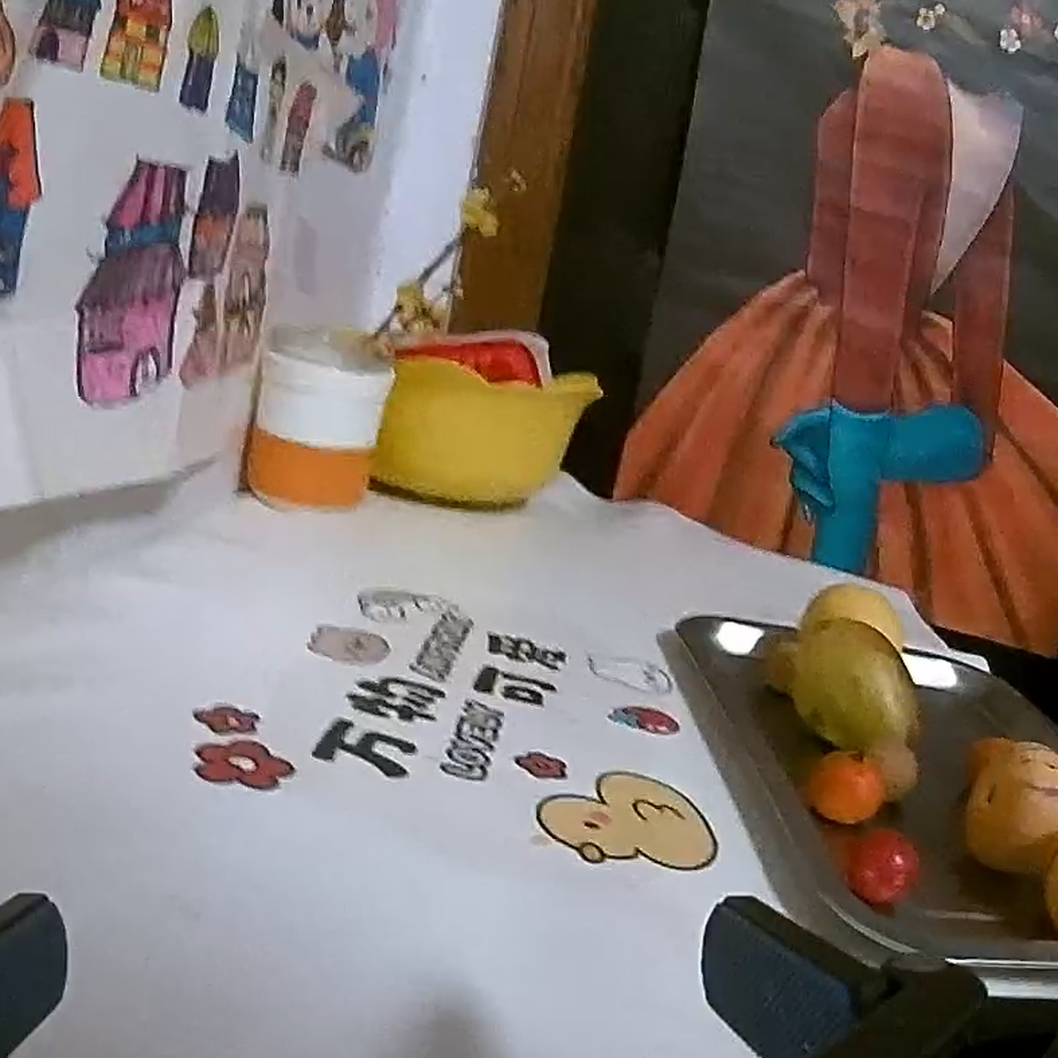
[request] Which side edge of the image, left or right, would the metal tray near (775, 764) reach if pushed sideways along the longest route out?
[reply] Left
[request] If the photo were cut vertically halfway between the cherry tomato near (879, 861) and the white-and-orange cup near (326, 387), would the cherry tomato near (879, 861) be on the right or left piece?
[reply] Right
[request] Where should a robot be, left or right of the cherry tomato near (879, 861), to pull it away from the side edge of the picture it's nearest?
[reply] Left
